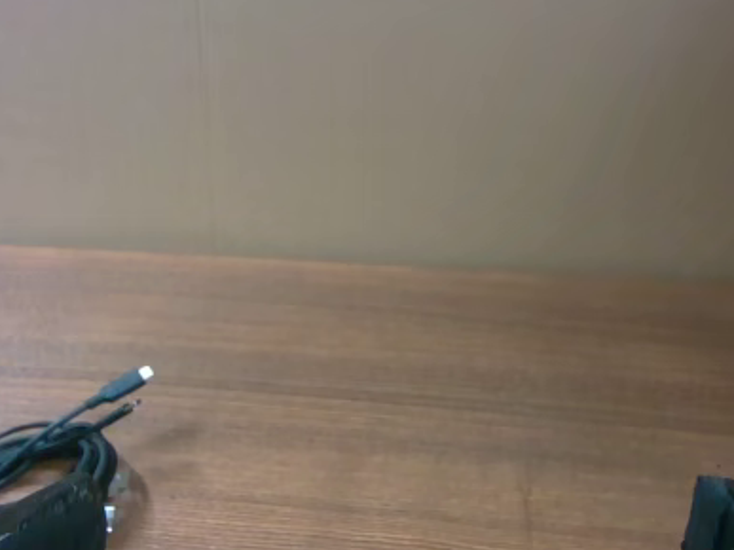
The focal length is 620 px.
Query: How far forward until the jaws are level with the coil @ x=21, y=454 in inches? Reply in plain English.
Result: Close to 7.8 inches.
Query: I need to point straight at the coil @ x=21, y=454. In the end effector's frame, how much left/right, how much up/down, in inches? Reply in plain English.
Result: You'd move 8.5 inches left and 6.3 inches down.
